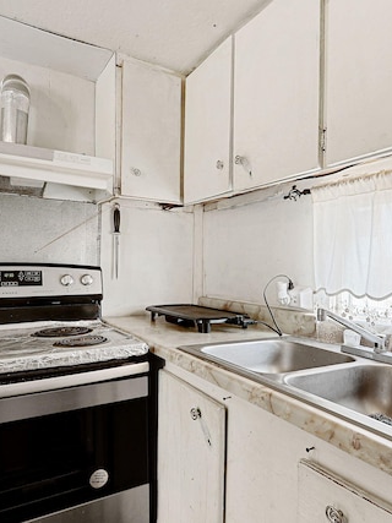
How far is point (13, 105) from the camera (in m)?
1.570
